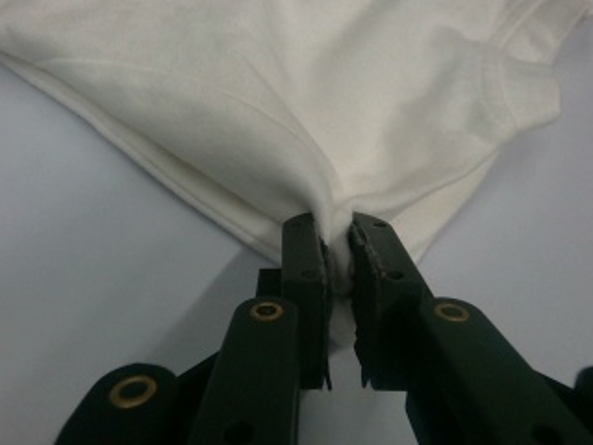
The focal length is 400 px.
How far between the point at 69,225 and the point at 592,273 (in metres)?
0.16

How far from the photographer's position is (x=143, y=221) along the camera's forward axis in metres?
0.11

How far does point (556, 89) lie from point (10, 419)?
194 mm

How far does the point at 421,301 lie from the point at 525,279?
66mm

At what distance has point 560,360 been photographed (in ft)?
0.37

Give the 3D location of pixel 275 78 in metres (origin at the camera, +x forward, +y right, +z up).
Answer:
(0.123, -0.006, 0.044)

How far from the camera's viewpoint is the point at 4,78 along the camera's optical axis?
0.11 metres

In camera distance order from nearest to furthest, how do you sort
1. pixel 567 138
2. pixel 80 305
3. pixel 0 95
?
pixel 80 305, pixel 0 95, pixel 567 138

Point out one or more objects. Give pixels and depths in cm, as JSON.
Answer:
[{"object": "hem", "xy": [341, 210], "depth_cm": 9.9}]

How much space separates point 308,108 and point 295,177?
3.4 centimetres

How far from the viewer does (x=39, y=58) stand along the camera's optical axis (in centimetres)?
10.8

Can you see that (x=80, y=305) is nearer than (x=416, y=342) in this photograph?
No

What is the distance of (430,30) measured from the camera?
154 mm

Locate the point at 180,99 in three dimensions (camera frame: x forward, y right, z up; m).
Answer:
(0.104, -0.030, 0.032)

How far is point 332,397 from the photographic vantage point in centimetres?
10.0

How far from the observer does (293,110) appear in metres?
0.12

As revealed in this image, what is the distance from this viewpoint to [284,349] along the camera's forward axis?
6.0cm

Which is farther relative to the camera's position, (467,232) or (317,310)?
(467,232)
